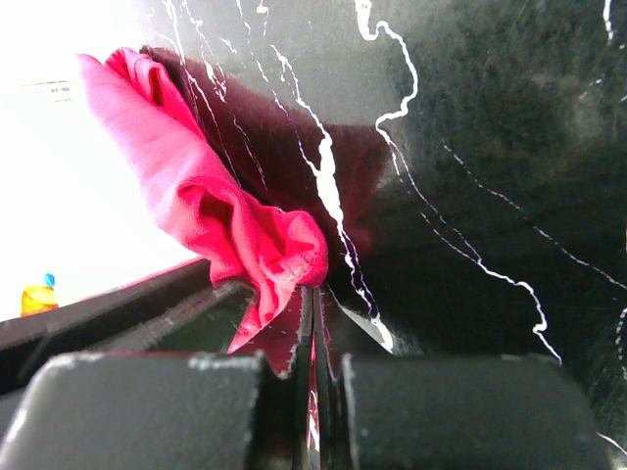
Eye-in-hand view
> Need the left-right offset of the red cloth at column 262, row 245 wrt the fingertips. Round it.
2cm left
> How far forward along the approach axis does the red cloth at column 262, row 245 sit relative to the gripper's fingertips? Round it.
1cm
